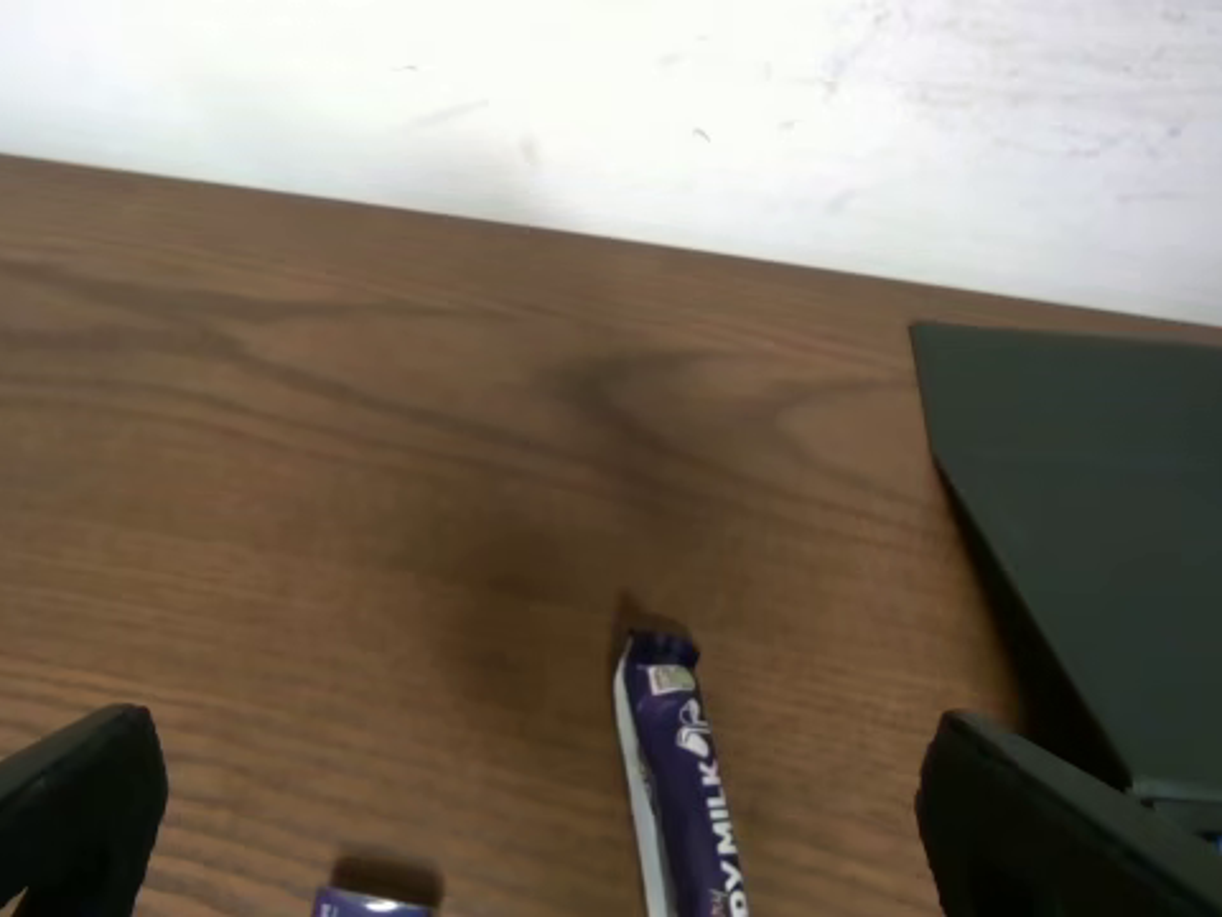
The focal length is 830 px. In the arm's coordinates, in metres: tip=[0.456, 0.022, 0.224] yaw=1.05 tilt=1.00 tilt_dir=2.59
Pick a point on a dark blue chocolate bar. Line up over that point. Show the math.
Dark blue chocolate bar: at (673, 775)
Spot straight below the gripper: (503, 892)
Offset right in the image: about 0.059 m
Offset up in the image: about 0.036 m
Image right, in the arm's axes = (cos(yaw), sin(yaw)) = (cos(1.05), sin(1.05)) = (0.498, 0.867)
Image up, in the arm's axes = (-sin(yaw), cos(yaw)) = (-0.867, 0.498)
Move = offset right * image right + offset up * image up = 0.059 * (0.498, 0.867) + 0.036 * (-0.867, 0.498) = (-0.002, 0.069) m
Target = tip + move = (0.456, 0.022) + (-0.002, 0.069) = (0.454, 0.091) m
Distance to move = sqrt((-0.002)^2 + 0.069^2) = 0.069 m
Lined up already (within 0.02 m)? 0.069 >= 0.02, so no
